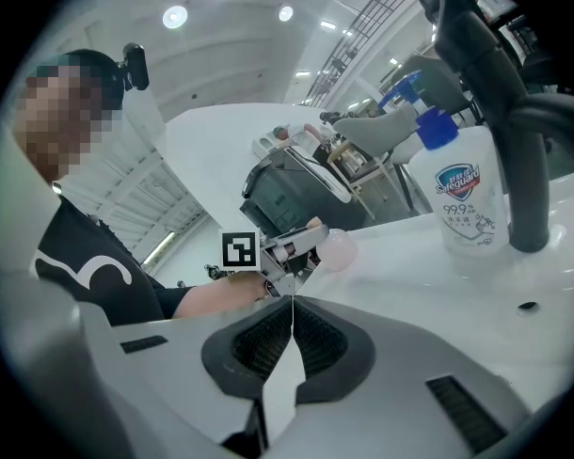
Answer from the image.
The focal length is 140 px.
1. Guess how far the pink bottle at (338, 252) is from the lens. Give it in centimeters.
The camera is 25.4 cm from the pink bottle at (338, 252).
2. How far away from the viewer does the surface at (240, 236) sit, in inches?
The depth is 8.2 in.
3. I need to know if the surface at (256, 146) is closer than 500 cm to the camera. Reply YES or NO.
YES.
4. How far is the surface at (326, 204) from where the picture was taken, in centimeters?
Maybe 116.0 cm.
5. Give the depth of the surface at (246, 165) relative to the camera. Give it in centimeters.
Estimated at 234.4 cm.
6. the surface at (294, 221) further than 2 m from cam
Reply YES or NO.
NO.
